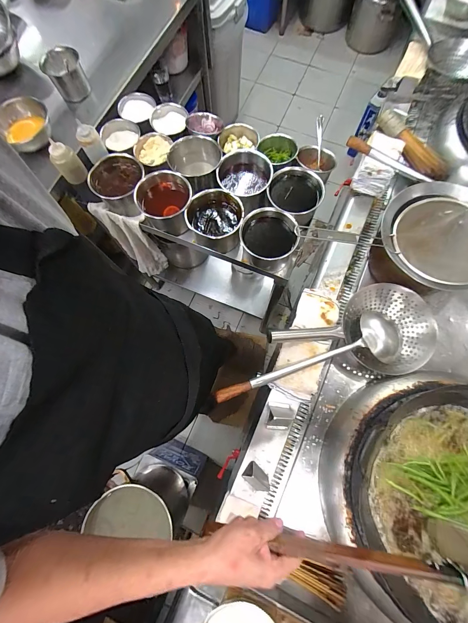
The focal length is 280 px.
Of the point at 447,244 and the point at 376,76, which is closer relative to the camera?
the point at 447,244

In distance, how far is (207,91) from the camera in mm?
1419

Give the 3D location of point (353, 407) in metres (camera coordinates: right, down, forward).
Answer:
(0.291, 0.233, 0.671)

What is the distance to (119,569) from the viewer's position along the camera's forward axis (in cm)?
33.6

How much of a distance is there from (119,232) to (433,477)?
3.367 ft

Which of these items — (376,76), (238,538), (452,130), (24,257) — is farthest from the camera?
(376,76)

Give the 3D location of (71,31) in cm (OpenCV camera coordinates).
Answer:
(-72.0, -124.4, 121.9)

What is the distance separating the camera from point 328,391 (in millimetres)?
741

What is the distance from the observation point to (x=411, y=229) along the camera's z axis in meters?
0.716

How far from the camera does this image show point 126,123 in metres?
0.865

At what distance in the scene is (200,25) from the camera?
114.8cm

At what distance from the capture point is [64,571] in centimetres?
33.2

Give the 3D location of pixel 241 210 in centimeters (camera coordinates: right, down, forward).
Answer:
(2.0, -26.9, 73.3)

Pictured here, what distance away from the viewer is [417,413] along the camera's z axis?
560 millimetres

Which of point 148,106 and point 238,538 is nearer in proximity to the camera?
point 238,538

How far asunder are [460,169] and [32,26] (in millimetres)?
1827

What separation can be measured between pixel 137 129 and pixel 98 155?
0.158 metres

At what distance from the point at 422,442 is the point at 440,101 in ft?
3.559

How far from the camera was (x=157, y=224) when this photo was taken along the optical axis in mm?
783

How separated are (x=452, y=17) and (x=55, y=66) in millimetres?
1416

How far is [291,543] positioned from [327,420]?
382 millimetres

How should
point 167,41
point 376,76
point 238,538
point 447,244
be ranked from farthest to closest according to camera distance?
point 376,76, point 167,41, point 447,244, point 238,538

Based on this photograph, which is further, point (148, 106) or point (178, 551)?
point (148, 106)
